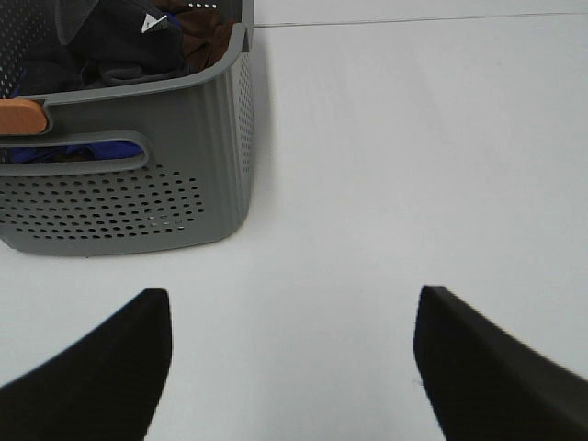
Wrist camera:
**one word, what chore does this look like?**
Laundry

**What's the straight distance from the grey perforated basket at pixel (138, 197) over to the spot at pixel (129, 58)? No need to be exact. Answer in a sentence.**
The segment joining the grey perforated basket at pixel (138, 197) and the spot at pixel (129, 58) has a length of 16 centimeters.

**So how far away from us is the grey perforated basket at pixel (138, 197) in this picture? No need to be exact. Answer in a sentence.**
The distance from the camera to the grey perforated basket at pixel (138, 197) comes out to 36 centimeters.

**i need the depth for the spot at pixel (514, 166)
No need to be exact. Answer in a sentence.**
The spot at pixel (514, 166) sits 50 centimeters from the camera.

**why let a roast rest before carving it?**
So it keeps its juices

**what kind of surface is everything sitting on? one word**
Table

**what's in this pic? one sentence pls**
A grey perforated basket holding dark, brown and blue fabric sits on a plain white surface, with two black gripper fingers at the bottom of the frame.

